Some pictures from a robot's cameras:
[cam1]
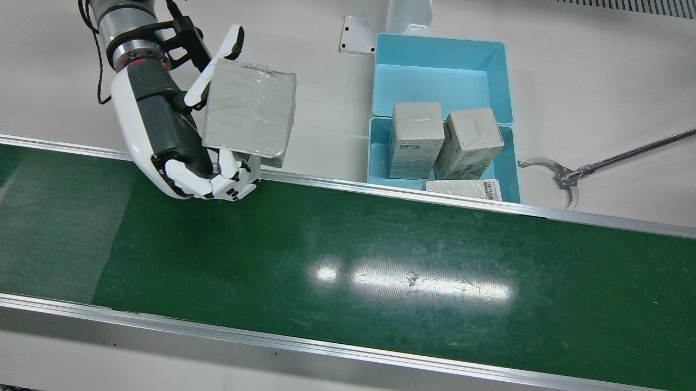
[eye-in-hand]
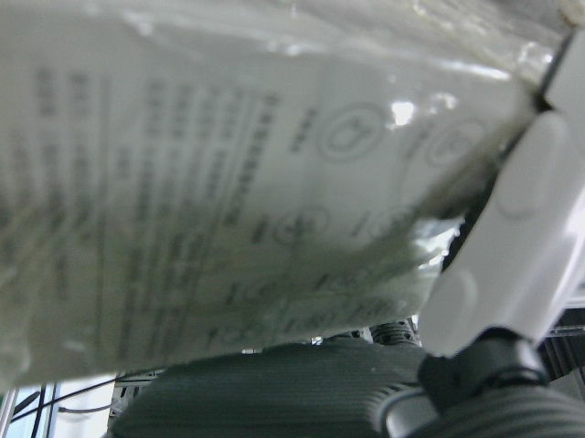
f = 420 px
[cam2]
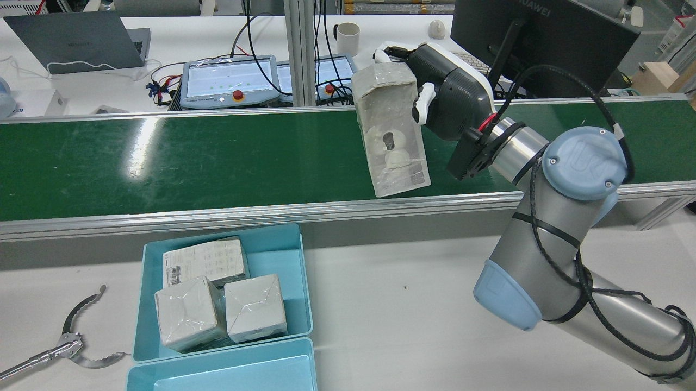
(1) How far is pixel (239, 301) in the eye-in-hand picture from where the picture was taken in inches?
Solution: 4.7 inches
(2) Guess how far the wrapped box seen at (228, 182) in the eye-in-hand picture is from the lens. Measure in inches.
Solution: 3.6 inches
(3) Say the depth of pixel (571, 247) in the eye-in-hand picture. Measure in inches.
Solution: 3.8 inches
